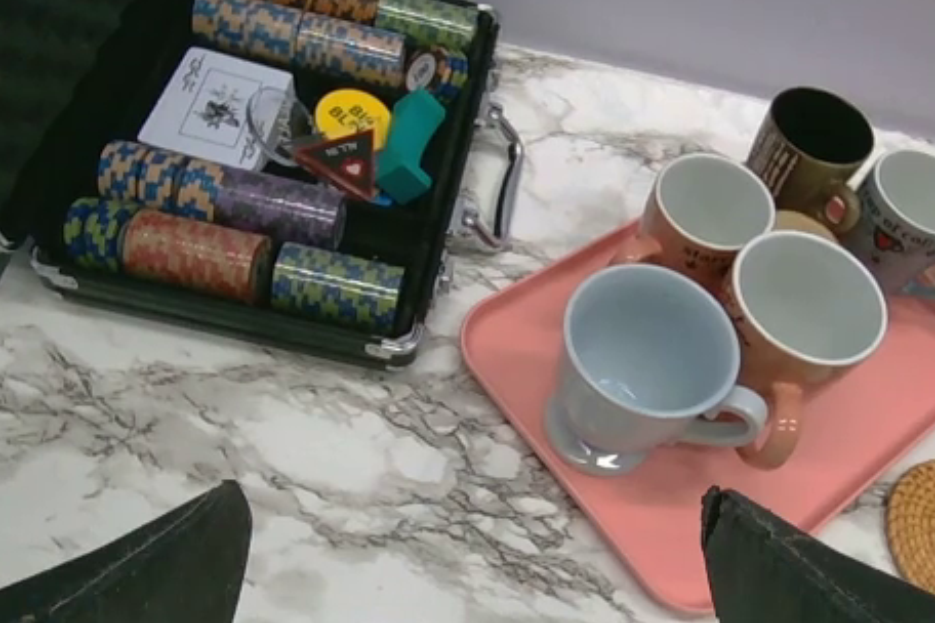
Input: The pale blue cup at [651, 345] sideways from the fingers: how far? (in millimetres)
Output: right by 82
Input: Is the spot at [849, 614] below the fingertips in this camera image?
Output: yes
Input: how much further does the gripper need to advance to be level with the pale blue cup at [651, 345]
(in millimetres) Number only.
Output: 216
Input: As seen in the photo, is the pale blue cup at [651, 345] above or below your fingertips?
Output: above
